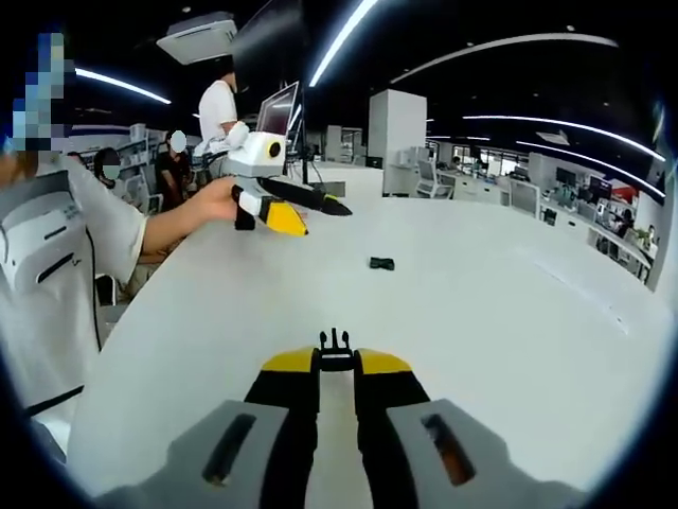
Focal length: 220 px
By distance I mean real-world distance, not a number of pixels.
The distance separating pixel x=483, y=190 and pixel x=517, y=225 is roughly 232 centimetres.
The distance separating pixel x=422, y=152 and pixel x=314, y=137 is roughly 276 centimetres.
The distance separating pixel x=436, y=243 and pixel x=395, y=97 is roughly 506 centimetres.
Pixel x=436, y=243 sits 33 centimetres from the camera.
